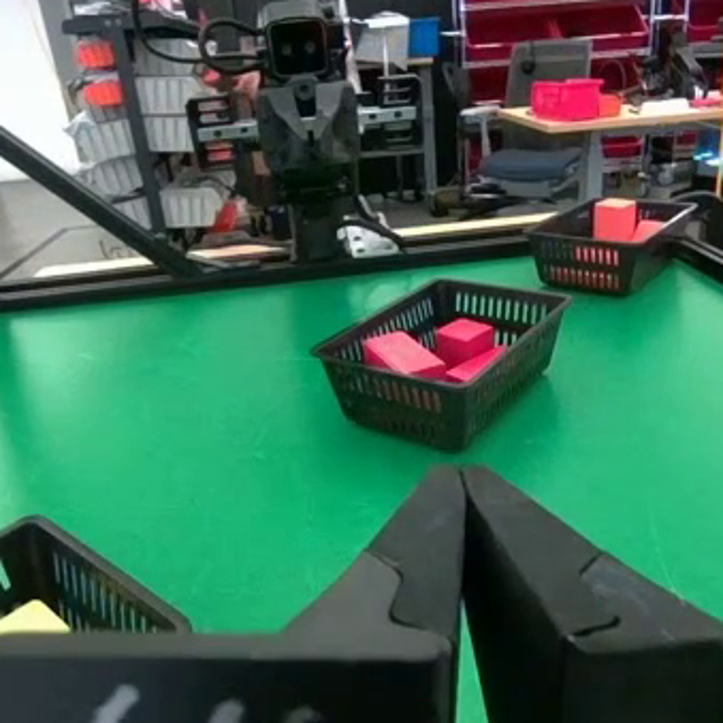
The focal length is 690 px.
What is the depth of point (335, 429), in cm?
44.1
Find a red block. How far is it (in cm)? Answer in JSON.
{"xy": [397, 355], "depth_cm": 42.2}
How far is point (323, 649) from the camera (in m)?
0.03
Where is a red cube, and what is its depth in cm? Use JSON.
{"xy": [615, 210], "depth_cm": 63.2}
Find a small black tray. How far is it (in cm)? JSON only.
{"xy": [436, 412], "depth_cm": 39.1}
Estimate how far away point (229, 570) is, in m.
0.33
